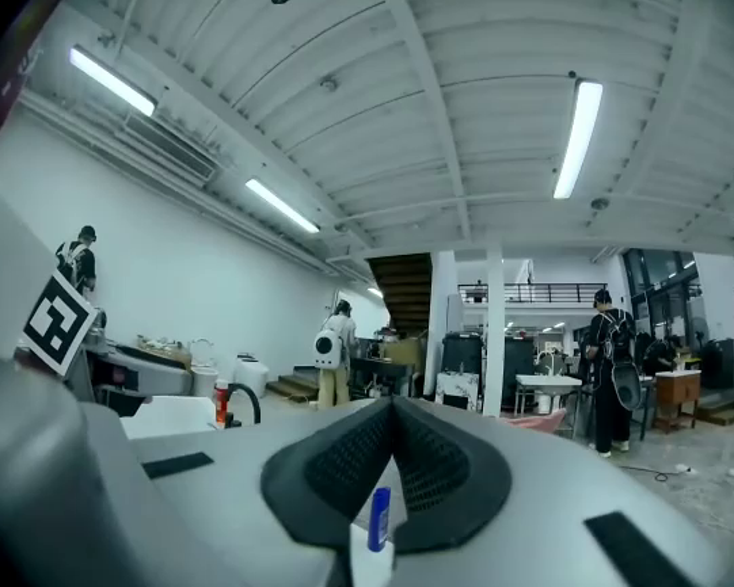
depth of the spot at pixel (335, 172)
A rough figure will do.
224 centimeters

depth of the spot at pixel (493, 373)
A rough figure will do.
215 centimeters

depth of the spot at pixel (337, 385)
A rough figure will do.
237 centimeters

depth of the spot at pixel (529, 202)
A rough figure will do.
197 centimeters

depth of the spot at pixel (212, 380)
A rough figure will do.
242 centimeters

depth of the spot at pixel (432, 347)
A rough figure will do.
298 centimeters

